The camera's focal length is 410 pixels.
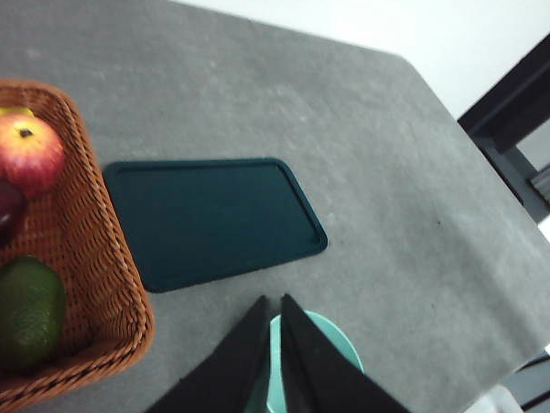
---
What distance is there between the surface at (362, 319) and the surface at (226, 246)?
19.5 centimeters

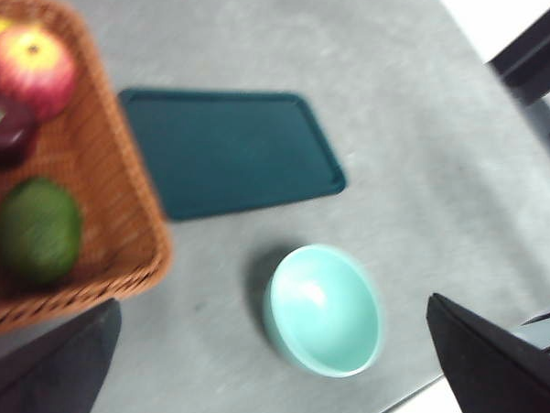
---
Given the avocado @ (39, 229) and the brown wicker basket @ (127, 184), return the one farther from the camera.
The brown wicker basket

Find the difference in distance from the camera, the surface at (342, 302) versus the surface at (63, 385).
33.3 centimeters

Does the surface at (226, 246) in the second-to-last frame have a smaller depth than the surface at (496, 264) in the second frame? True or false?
True

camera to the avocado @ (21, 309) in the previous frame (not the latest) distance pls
29.3 centimeters

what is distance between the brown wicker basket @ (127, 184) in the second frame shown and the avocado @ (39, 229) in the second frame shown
7.5 centimeters

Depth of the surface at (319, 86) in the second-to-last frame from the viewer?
81.6 centimeters

